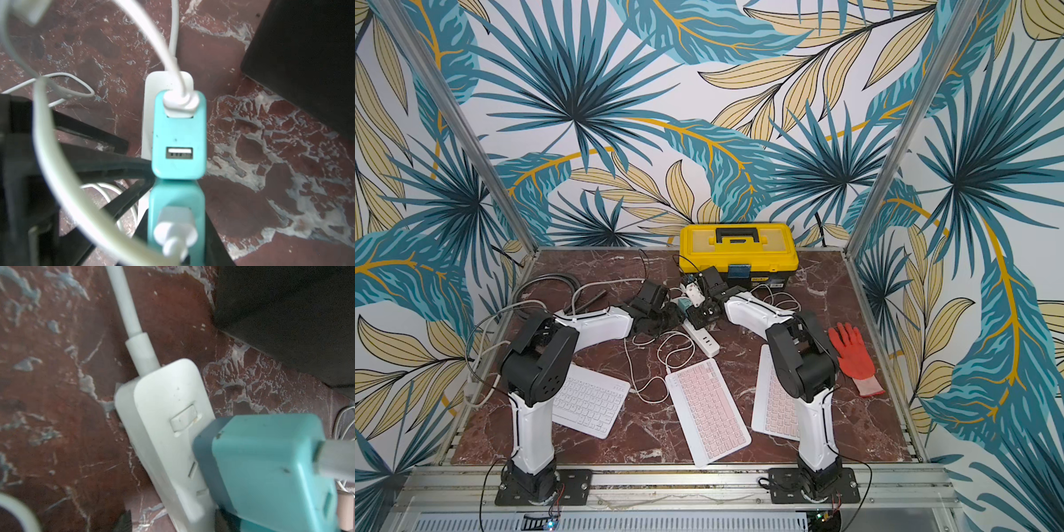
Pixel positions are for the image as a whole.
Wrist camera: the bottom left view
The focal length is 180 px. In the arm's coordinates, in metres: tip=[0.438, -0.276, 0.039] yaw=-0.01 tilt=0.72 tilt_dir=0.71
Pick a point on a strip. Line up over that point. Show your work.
Strip: at (165, 412)
Spot straight below the gripper: (165, 512)
Offset right in the picture ~ -0.010 m
Offset up in the picture ~ 0.053 m
Picture right, in the arm's axes = (cos(yaw), sin(yaw)) = (cos(-0.01), sin(-0.01)) = (1.000, -0.010)
Picture up, in the arm's axes = (-sin(yaw), cos(yaw)) = (0.010, 1.000)
Move = offset right * picture right + offset up * picture up = -0.010 * (1.000, -0.010) + 0.053 * (0.010, 1.000) = (-0.009, 0.053) m
New position = tip + move = (0.438, -0.276) + (-0.009, 0.053) = (0.429, -0.223) m
Distance to move = sqrt((-0.009)**2 + 0.053**2) = 0.054 m
Lined up before moving (within 0.02 m)? 0.054 >= 0.02, so no
